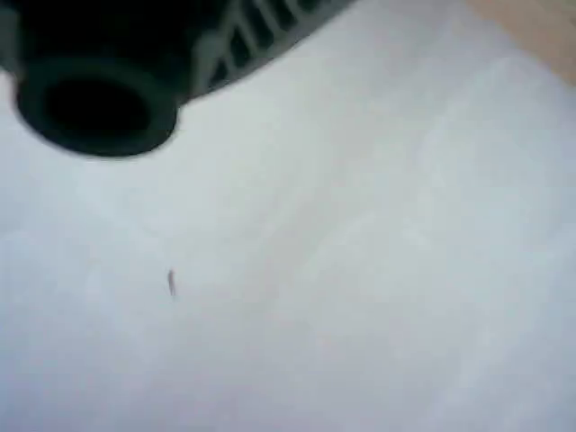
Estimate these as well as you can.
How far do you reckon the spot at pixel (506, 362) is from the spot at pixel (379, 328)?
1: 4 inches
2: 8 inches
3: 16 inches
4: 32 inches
1
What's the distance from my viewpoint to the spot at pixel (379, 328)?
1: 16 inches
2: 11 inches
2
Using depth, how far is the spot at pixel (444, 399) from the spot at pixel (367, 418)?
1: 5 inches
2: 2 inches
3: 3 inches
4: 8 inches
2
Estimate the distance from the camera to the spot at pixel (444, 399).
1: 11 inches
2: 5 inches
1
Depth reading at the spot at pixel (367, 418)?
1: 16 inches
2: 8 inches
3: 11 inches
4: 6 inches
3
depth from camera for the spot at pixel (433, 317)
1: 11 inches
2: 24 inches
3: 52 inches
1
